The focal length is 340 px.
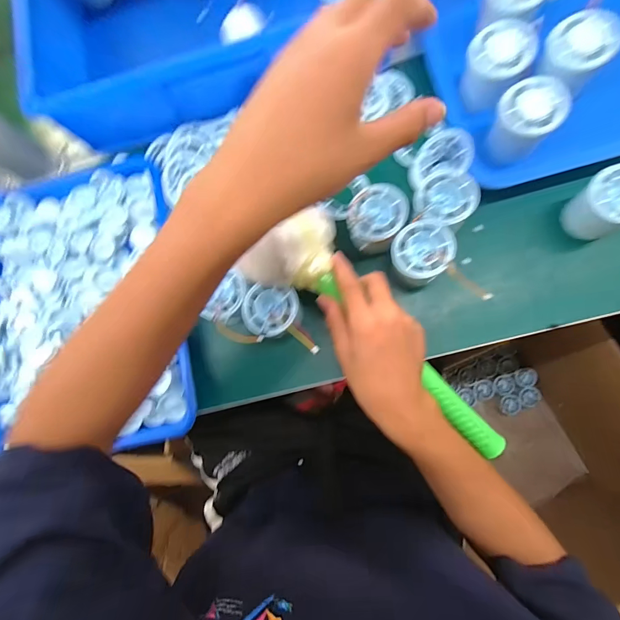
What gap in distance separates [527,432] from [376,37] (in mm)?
1081

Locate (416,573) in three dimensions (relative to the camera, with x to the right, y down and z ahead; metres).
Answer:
(0.093, 0.229, 0.282)

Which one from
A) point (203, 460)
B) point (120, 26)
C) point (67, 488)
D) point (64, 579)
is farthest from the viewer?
point (203, 460)

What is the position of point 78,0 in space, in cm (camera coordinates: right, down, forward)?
(-30.4, -40.5, 48.5)

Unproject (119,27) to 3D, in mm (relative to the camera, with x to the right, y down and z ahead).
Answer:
(-250, -368, 481)

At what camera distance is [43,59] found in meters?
0.408

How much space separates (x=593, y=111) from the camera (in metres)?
0.429

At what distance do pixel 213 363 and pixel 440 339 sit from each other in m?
0.264

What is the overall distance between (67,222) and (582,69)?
1.890ft

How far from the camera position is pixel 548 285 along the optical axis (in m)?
0.359

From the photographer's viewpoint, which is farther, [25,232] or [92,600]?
[25,232]

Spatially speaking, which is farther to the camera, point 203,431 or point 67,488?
point 203,431

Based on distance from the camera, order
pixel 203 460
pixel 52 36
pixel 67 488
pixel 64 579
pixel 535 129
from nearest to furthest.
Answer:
pixel 64 579
pixel 67 488
pixel 535 129
pixel 52 36
pixel 203 460

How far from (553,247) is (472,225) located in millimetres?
85

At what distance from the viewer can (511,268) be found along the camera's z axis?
36.2 cm

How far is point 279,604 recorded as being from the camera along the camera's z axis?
0.229 m

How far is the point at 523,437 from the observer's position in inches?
37.41

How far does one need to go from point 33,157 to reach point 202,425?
45.2cm

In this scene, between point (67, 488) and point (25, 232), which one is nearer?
point (67, 488)

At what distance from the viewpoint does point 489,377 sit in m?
0.964

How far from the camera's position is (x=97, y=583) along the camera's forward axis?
18.2 centimetres

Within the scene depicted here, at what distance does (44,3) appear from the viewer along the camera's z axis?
0.429 metres

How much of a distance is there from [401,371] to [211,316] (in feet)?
0.649
